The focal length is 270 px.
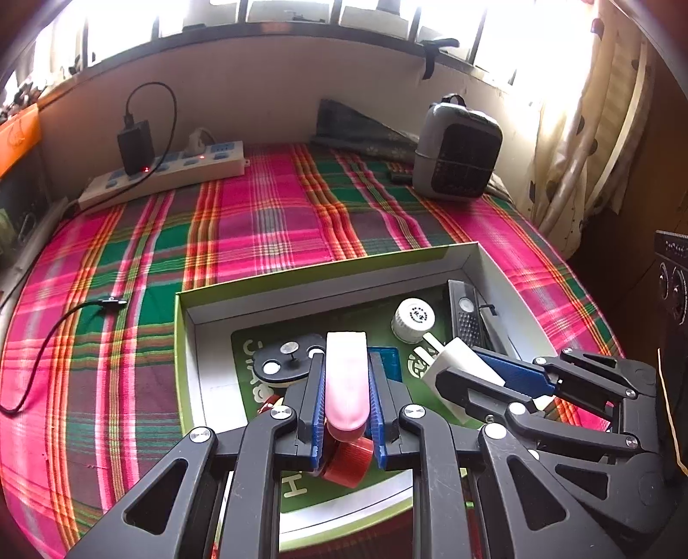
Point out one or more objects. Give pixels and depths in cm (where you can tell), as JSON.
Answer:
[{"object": "charger", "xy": [135, 147]}, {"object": "plaid cloth", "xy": [267, 224], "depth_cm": 23.8}, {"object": "grey heater", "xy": [458, 151], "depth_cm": 26.5}, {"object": "open box", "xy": [327, 269], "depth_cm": 17.1}, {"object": "black disc", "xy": [284, 366], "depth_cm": 13.6}]

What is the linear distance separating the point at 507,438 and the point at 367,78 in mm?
472

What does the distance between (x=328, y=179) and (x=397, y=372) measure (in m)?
0.26

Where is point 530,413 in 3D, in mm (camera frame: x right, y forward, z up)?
(83, 86, -53)

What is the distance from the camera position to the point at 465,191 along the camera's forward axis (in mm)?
311

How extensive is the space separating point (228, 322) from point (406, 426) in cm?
13.8

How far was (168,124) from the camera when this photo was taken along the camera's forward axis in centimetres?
28.2

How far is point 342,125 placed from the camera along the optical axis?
36.6 centimetres

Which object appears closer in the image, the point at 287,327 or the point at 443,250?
the point at 287,327

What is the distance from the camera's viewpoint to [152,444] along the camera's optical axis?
0.11 m

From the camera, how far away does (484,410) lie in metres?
0.10

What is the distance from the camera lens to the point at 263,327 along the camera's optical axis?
0.560 feet

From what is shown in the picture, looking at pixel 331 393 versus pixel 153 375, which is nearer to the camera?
pixel 331 393

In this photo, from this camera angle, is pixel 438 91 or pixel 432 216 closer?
pixel 432 216

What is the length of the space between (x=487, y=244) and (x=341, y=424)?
0.28 meters

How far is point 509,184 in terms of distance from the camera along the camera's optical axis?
0.57 metres

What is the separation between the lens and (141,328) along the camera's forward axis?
0.15m

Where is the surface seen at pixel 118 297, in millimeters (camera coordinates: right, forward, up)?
(-188, 163, -4)
